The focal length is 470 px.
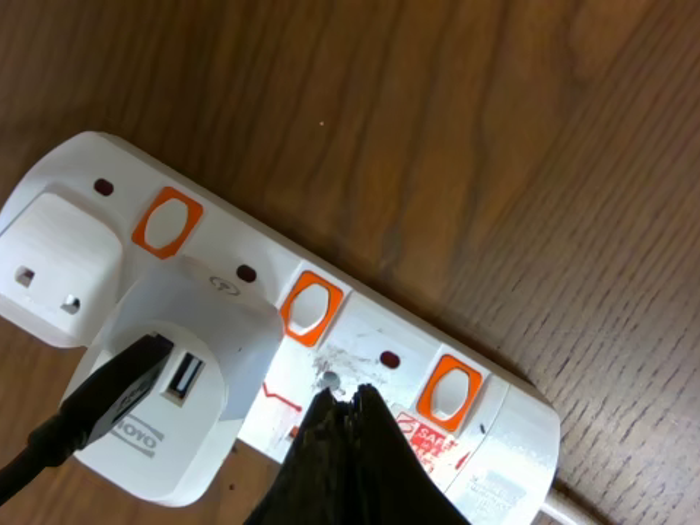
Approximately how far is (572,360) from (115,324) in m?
0.154

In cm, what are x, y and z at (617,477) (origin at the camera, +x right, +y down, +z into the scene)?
(10.1, 8.2, 18.2)

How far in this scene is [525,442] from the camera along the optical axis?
0.511 feet

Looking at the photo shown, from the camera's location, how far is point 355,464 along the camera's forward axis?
0.071 metres

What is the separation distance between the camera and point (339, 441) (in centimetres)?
7.5

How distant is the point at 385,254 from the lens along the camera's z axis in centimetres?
17.2

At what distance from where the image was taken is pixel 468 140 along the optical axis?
165mm

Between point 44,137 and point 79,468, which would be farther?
point 79,468

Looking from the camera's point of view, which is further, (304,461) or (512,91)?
(512,91)

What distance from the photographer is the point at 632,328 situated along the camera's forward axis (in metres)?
0.172

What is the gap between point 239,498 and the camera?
19.1 cm

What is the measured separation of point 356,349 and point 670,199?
0.390 feet

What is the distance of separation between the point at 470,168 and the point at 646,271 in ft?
0.237

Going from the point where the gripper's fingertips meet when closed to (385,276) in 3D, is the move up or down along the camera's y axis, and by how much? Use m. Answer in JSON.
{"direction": "up", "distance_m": 0.029}

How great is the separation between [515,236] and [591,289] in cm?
3.3

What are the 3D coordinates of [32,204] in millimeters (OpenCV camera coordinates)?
(-102, -18, 147)

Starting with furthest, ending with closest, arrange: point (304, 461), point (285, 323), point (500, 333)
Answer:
point (500, 333) → point (285, 323) → point (304, 461)

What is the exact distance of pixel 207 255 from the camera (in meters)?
0.151

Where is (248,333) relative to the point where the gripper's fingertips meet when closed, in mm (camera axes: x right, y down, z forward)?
(-23, -16, 29)

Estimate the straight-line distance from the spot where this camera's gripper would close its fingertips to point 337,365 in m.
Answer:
0.059

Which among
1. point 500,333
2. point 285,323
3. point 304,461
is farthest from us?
point 500,333

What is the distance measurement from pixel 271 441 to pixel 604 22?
17.8cm

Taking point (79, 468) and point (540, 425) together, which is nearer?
point (540, 425)

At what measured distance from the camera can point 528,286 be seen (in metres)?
0.172

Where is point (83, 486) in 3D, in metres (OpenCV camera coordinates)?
(-0.112, 0.094, 0.193)

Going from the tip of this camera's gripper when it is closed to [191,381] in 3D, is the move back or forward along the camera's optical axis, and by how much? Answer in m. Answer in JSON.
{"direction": "forward", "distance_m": 0.027}

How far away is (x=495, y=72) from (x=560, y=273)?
0.074m
